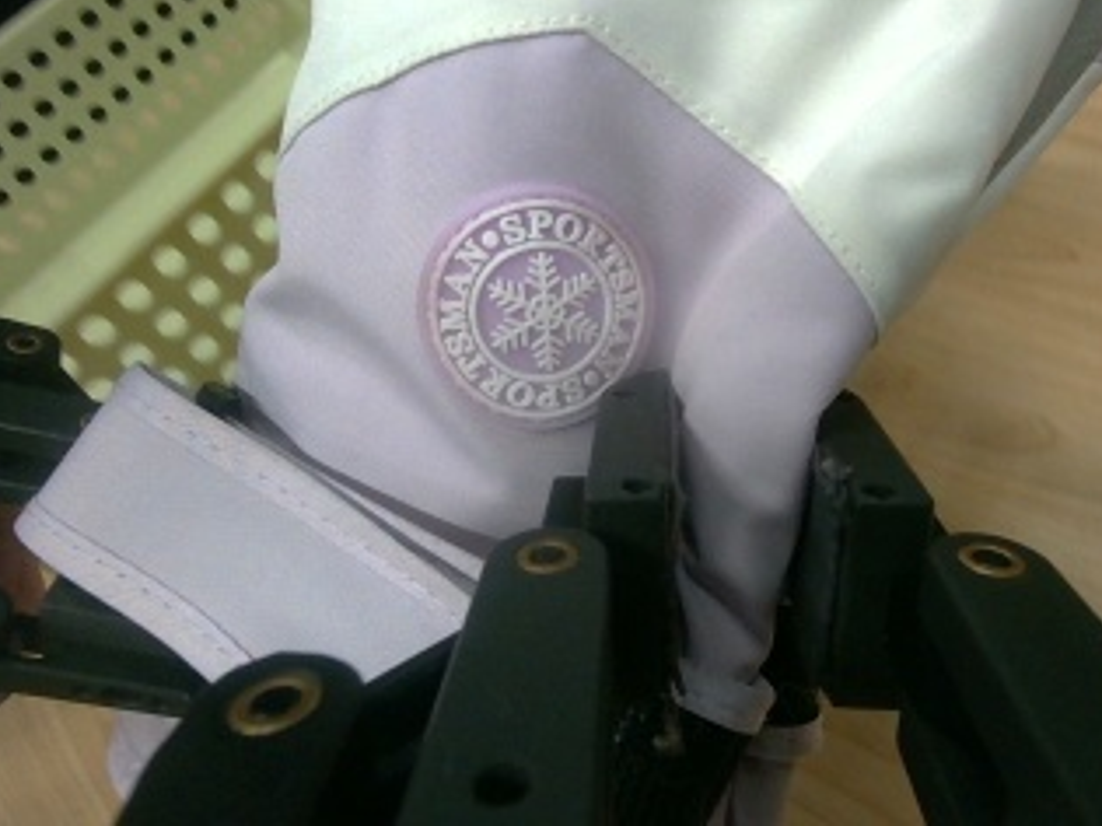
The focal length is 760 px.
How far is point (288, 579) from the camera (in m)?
0.086
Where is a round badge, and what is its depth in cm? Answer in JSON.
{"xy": [540, 309], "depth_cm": 9.1}
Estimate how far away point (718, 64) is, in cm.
8.8
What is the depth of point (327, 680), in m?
0.058
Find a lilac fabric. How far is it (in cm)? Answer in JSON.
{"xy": [732, 565], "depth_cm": 8.9}
